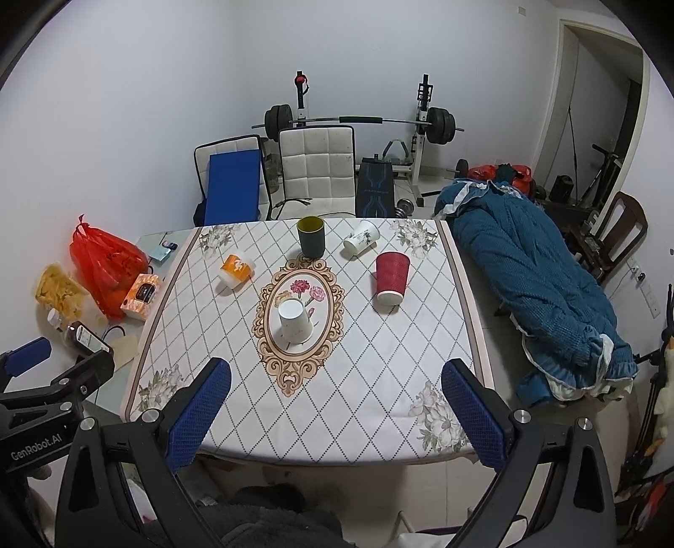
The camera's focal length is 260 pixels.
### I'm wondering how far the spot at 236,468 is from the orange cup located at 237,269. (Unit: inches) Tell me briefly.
Just about 37.5 inches.

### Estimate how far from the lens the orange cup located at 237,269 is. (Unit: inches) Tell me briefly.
It's roughly 24.3 inches from the lens.

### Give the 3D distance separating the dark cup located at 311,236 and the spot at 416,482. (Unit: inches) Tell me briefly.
Approximately 43.2 inches.

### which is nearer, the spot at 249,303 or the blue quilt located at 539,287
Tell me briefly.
The spot at 249,303 is closest.

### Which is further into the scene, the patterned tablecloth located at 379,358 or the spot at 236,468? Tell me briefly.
The spot at 236,468 is further away.

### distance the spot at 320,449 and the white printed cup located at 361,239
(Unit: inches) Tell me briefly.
Around 20.1 inches.

